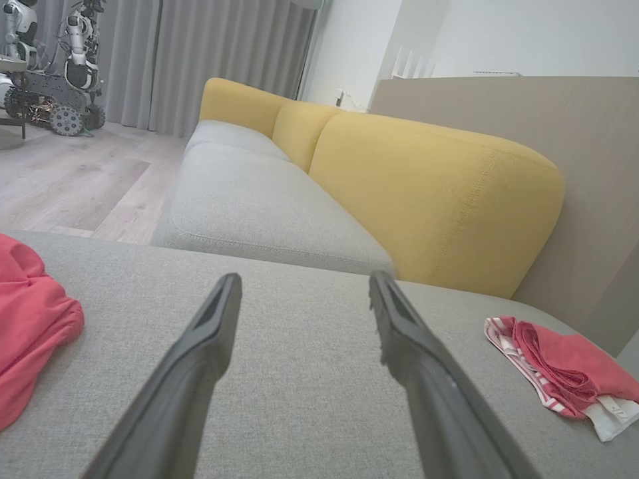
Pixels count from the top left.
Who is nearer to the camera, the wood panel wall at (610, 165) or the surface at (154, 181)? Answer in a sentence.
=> The nearer one is the wood panel wall at (610, 165).
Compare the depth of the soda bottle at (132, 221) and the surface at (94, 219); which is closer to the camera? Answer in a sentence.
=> I can't answer that: there isn't a soda bottle in the photo.
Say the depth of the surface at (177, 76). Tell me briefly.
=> Roughly 3.2 m.
